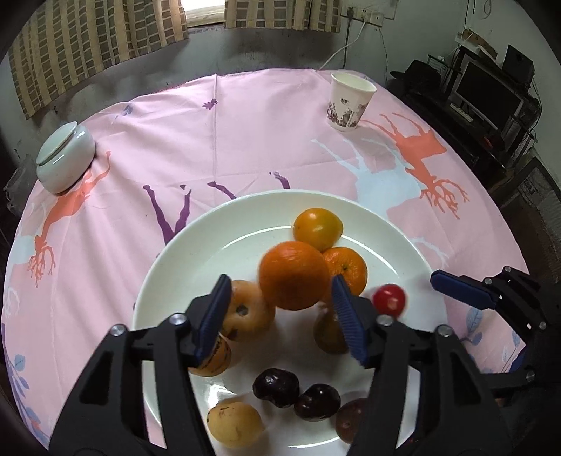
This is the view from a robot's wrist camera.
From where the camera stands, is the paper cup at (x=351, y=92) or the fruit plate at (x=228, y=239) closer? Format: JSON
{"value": "fruit plate"}
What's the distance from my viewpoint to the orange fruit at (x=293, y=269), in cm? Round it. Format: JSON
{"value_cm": 13}
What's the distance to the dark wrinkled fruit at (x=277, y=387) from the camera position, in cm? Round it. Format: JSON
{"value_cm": 11}
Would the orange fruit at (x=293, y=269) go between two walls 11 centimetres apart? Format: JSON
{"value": true}
